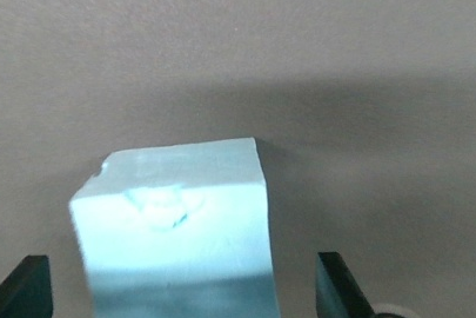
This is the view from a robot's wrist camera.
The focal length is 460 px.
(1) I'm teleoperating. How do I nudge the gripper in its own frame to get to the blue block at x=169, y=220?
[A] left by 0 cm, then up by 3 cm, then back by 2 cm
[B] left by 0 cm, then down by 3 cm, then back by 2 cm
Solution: [A]
